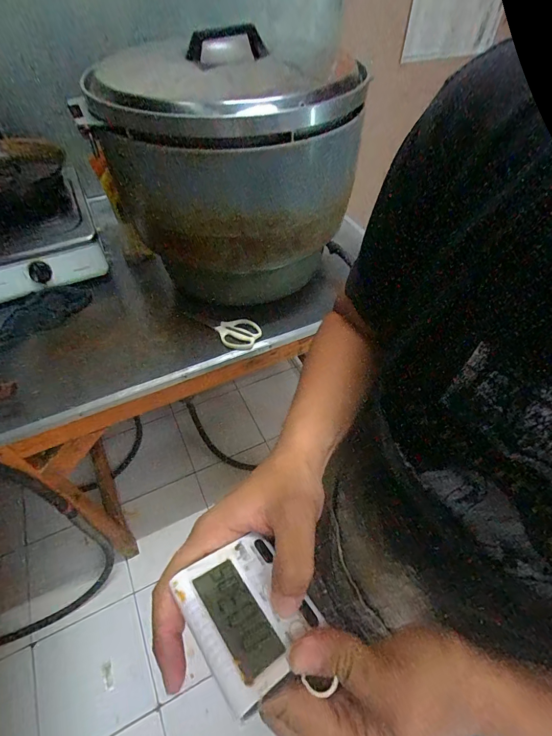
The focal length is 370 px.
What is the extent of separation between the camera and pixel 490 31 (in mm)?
1413

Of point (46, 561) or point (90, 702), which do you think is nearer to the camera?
point (90, 702)

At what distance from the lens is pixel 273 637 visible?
0.192m

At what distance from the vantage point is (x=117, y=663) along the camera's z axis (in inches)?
42.35

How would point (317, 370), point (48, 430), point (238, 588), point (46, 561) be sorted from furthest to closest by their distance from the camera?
point (46, 561)
point (48, 430)
point (317, 370)
point (238, 588)

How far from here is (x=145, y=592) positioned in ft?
3.935

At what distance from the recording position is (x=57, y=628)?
1125 millimetres

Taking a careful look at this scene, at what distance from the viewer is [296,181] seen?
1.976ft

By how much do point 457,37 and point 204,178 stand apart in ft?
4.837

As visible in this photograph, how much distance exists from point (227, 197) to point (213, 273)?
0.151 meters

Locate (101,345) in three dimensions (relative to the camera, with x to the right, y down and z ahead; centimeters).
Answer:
(-37.1, -4.8, 79.6)

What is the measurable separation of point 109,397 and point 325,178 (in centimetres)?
54.6

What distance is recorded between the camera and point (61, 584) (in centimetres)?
120.5

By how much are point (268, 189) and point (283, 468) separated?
48.2cm

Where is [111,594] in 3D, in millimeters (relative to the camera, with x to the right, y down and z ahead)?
(-526, 724, 1195)

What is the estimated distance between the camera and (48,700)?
1.024m

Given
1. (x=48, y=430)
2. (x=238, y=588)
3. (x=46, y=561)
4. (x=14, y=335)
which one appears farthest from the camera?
(x=46, y=561)

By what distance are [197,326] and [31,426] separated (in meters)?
0.343

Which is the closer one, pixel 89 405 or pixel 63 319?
pixel 89 405

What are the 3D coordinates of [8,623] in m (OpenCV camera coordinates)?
(-0.780, 0.748, 1.093)

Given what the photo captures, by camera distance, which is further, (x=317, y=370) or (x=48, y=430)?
(x=48, y=430)

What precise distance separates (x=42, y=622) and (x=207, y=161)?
135.1cm

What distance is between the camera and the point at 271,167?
55.7cm
